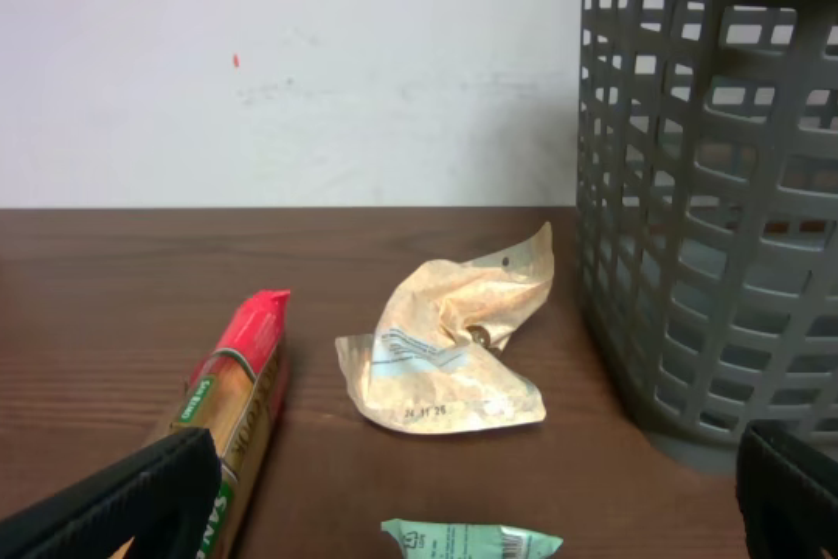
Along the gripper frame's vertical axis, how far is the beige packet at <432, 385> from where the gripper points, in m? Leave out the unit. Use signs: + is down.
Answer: 0.116
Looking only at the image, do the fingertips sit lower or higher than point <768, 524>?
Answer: higher
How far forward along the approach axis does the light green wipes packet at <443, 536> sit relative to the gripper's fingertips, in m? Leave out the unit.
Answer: 0.081
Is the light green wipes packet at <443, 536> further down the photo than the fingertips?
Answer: yes
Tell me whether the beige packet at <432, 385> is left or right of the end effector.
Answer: left
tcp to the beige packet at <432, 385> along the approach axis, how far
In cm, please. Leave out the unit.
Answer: 17.2
